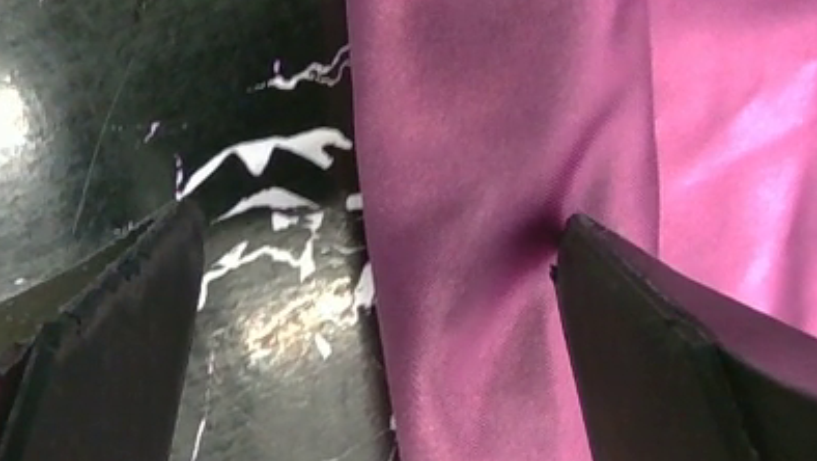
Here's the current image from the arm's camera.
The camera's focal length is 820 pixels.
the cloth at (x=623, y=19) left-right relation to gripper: Right.
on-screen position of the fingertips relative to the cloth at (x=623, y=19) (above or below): Below.
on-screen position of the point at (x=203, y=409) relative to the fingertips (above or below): Below.
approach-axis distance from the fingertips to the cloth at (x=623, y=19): 2.7 centimetres.
